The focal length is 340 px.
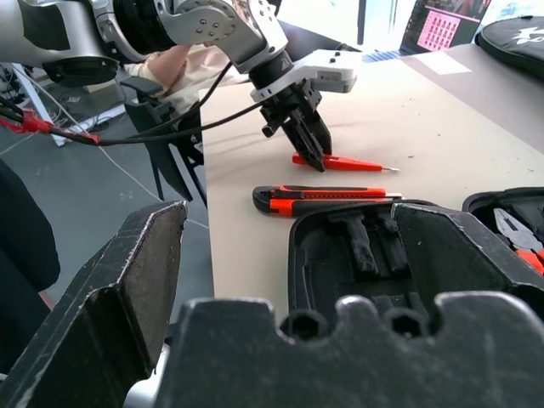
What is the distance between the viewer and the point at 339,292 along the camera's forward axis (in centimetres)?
26.2

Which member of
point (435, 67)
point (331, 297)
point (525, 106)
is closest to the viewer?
point (331, 297)

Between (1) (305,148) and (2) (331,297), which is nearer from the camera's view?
(2) (331,297)

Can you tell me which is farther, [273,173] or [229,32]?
[273,173]

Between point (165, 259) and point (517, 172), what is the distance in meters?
0.406

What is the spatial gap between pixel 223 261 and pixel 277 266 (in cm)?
5.1

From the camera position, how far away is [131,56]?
0.316 metres

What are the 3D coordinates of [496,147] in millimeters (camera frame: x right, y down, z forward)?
(271, -62, 400)

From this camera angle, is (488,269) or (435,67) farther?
(435,67)

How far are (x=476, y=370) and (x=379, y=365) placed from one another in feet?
0.039

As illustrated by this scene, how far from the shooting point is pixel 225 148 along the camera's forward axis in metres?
0.462

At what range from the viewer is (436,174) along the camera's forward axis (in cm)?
37.3

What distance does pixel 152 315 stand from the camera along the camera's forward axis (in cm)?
7.0

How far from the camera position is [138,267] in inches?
2.55

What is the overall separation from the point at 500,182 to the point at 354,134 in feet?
0.584

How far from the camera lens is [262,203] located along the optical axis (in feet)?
1.139

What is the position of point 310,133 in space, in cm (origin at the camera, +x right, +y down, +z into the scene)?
(4.7, -7.5, 38.3)

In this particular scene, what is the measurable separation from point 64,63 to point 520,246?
0.403m

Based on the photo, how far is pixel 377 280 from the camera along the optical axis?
0.267 meters

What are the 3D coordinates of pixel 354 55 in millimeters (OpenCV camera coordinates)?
(88, -147, 344)

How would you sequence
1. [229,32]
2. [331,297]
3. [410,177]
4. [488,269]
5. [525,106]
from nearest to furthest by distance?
[488,269] < [331,297] < [229,32] < [410,177] < [525,106]

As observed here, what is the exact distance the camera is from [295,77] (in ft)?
1.134

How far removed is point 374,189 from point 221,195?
167mm
